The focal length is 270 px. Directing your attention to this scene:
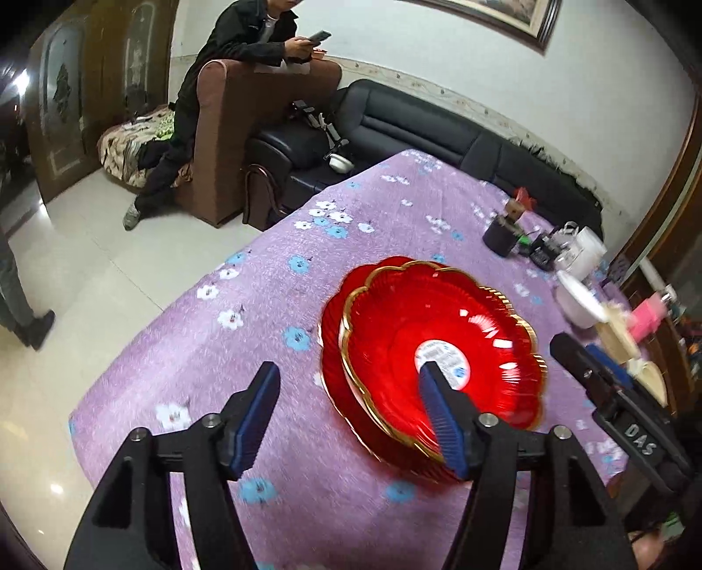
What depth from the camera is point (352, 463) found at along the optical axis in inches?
6.53

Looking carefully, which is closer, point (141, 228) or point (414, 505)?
point (414, 505)

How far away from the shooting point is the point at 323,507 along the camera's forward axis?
138 millimetres

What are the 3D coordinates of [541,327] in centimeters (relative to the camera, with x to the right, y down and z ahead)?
(28.2, 4.8, 32.3)

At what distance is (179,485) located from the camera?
116mm

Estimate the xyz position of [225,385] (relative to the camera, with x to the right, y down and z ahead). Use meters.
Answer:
(-0.091, 0.065, 0.174)

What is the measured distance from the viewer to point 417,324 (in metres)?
0.20

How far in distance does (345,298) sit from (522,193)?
1.19 m

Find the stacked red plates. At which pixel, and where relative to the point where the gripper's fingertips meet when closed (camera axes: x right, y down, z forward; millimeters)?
[439, 350], offset (68, 7, 64)

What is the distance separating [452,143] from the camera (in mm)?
1232

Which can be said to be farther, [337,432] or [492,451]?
[337,432]

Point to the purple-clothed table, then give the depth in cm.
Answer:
(263, 306), 22.7 cm

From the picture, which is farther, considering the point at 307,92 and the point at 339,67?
the point at 339,67

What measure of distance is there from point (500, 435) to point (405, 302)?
14.6cm

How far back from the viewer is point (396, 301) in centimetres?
20.2

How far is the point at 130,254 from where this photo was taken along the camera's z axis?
3.572ft

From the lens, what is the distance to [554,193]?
113.8cm

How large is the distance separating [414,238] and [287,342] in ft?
0.78

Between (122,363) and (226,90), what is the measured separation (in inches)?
44.87
